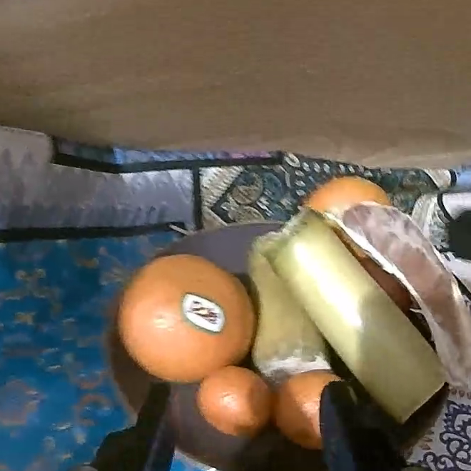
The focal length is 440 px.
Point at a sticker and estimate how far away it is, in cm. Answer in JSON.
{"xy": [204, 313], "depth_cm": 19.1}
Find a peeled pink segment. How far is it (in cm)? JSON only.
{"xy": [382, 233], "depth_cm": 21.8}
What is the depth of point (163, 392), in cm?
11.0
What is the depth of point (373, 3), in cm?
28.4
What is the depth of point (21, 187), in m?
0.21
